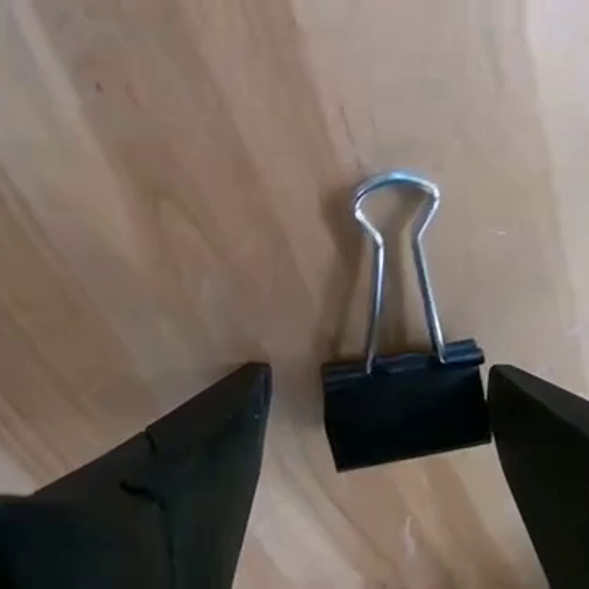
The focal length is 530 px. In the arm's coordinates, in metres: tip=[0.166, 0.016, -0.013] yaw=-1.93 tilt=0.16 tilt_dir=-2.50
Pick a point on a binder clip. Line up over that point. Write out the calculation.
Binder clip: at (404, 401)
Going straight down, the gripper lands at: (383, 384)
Error right in the picture ≈ 0.004 m
Error up in the picture ≈ -0.002 m
Picture right, in the arm's axes = (cos(yaw), sin(yaw)) = (cos(-1.93), sin(-1.93)) = (-0.352, -0.936)
Picture up, in the arm's axes = (-sin(yaw), cos(yaw)) = (0.936, -0.352)
Move = error right · picture right + error up · picture up = 0.004 · (-0.352, -0.936) + (-0.002) · (0.936, -0.352) = (-0.003, -0.003) m
New position = tip + move = (0.166, 0.016) + (-0.003, -0.003) = (0.163, 0.013) m
Length of the move = √((-0.003)² + (-0.003)²) = 0.004 m
Already lined up (within 0.02 m)? 0.004 < 0.02, so yes
